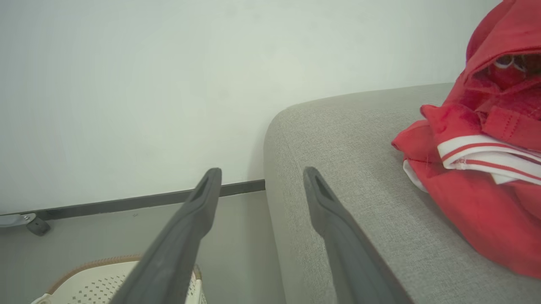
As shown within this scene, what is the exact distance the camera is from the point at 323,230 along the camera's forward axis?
0.082 meters

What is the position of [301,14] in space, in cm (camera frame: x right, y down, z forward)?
(6.0, -31.3, 41.2)

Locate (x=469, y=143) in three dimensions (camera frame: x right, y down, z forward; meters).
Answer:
(0.143, -0.018, 0.145)

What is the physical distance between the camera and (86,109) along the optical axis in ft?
1.587

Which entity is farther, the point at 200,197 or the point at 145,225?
the point at 145,225

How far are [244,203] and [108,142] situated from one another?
419mm

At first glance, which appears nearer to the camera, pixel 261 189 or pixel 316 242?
pixel 316 242

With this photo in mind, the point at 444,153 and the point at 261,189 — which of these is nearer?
the point at 444,153

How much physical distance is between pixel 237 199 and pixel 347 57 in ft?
1.670

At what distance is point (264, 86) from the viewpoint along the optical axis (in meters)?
0.496

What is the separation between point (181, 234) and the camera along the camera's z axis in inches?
2.72

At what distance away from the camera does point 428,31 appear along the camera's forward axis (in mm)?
444

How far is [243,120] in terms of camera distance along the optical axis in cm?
54.8

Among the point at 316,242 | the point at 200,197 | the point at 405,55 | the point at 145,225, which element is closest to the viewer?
the point at 200,197

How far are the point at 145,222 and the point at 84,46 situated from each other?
489 mm

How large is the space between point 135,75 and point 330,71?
0.446m

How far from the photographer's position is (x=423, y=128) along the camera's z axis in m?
0.195

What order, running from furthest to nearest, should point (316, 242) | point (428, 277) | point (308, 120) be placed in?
point (308, 120) > point (316, 242) > point (428, 277)

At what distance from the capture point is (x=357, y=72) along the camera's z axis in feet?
1.623

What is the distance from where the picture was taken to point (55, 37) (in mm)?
388

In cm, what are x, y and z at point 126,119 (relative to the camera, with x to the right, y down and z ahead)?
(-36.7, -12.4, 51.1)

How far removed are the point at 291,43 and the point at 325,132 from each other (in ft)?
0.824

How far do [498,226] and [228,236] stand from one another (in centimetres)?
55.6
